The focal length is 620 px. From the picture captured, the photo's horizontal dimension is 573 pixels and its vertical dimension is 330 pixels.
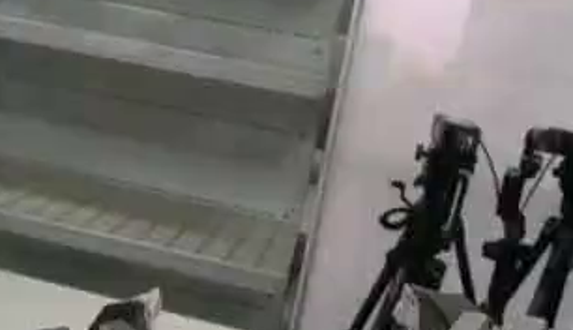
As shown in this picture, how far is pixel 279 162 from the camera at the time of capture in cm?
149.0

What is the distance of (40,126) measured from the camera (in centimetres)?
158.6

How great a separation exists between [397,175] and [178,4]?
26.98 inches

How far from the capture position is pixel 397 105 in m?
1.535

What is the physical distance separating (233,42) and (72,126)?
1.527 ft

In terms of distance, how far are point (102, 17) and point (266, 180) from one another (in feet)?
1.931

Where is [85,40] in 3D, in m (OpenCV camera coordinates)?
(-0.487, -0.300, 1.489)

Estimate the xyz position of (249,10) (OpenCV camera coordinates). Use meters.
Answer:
(-0.089, -0.372, 1.503)

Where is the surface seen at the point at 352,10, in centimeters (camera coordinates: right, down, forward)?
(15.3, -35.8, 145.0)

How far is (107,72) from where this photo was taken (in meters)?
1.546

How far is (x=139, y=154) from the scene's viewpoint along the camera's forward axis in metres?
1.549

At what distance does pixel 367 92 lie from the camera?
1510 mm

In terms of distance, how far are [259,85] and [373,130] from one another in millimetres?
299

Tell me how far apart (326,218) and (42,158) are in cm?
75.0

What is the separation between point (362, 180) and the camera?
1535mm

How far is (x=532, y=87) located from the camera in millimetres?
1556

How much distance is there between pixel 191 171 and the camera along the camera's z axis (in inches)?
60.22

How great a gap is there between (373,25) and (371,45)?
1.97 inches
